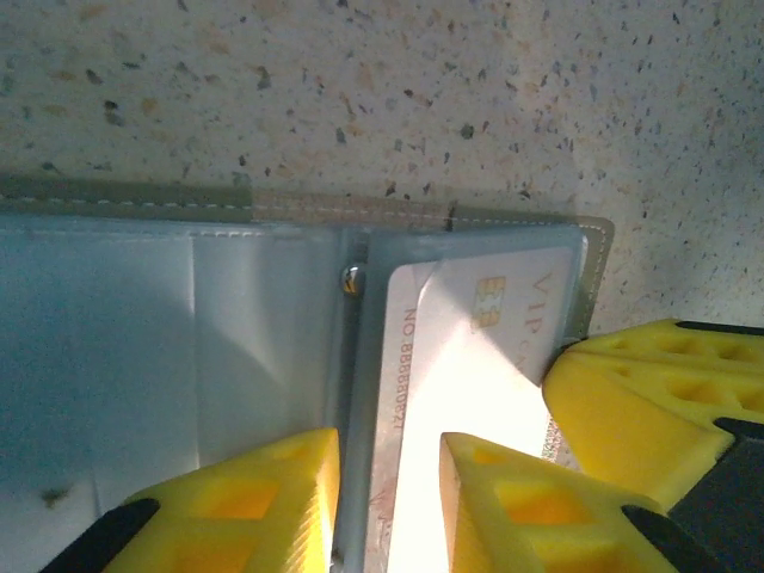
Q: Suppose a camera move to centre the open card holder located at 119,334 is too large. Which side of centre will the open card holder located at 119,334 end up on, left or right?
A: right
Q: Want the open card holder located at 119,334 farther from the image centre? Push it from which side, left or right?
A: right
